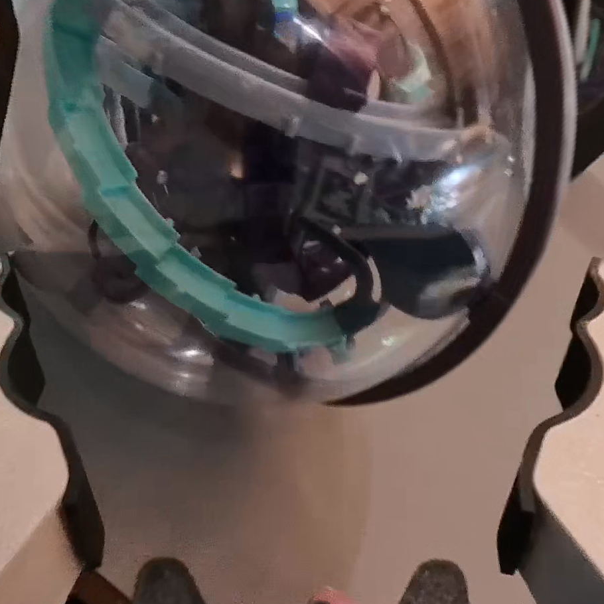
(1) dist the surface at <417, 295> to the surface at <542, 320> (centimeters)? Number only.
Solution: 27.8
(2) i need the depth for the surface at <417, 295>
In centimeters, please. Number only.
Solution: 11.9
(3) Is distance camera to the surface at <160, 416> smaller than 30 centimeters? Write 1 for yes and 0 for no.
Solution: 1
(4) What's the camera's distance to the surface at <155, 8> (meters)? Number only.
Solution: 0.102
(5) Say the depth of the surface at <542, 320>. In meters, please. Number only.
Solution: 0.361
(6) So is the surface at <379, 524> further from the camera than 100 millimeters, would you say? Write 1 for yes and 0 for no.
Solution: 1
